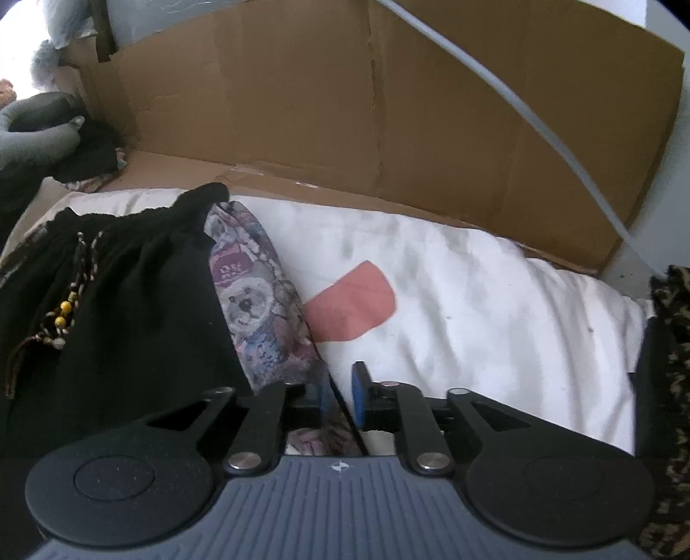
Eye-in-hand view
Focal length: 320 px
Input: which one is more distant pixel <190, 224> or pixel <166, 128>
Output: pixel <166, 128>
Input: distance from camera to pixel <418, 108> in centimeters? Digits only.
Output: 20.4
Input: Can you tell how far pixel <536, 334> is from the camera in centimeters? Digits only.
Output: 16.7
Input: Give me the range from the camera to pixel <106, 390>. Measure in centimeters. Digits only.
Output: 16.5
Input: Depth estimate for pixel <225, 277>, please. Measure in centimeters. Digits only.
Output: 18.6
